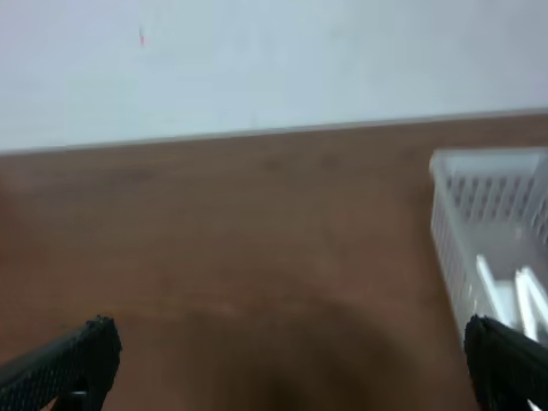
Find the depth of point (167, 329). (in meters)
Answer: 0.349 meters.
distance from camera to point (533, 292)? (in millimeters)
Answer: 326 millimeters.
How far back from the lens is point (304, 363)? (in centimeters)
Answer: 30.7 centimeters.
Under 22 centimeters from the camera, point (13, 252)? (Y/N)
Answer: N.
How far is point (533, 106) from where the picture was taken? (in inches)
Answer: 22.3 inches.
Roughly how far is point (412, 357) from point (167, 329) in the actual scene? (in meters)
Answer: 0.219 meters.
